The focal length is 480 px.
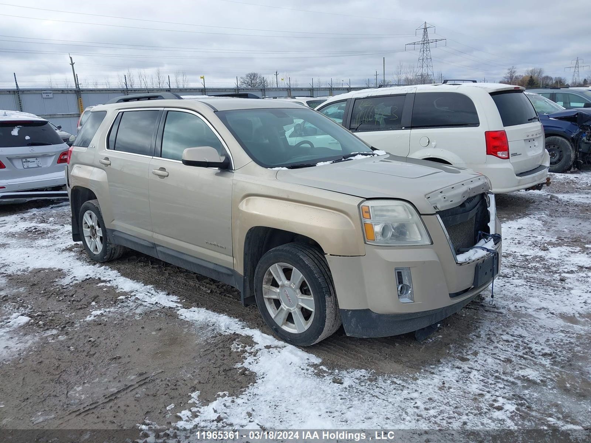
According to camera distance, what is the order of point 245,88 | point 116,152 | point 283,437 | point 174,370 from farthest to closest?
1. point 245,88
2. point 116,152
3. point 174,370
4. point 283,437

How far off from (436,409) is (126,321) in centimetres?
271

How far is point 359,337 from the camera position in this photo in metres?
3.28

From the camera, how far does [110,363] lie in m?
3.51

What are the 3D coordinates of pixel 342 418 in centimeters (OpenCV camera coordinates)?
(27, 115, 279)

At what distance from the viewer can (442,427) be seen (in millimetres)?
2688

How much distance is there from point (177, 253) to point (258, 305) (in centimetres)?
110

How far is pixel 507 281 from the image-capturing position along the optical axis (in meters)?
4.70

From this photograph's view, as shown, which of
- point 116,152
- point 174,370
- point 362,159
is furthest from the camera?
point 116,152

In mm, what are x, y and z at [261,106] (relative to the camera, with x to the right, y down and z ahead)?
(-323, -1107, 4559)

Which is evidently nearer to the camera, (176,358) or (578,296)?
(176,358)

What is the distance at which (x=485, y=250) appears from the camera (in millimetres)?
3514

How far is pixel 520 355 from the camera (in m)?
3.38

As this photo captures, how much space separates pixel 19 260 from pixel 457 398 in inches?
217

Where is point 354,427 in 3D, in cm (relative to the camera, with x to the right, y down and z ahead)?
(34, 118, 271)

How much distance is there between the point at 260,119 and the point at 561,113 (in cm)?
889

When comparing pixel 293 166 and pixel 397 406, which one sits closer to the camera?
pixel 397 406

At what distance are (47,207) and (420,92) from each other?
7315 millimetres

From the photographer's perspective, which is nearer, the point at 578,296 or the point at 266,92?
the point at 578,296

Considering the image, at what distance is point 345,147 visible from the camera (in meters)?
4.44

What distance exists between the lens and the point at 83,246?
6.40m

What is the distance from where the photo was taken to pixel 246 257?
148 inches

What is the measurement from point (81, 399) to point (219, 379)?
0.88 m
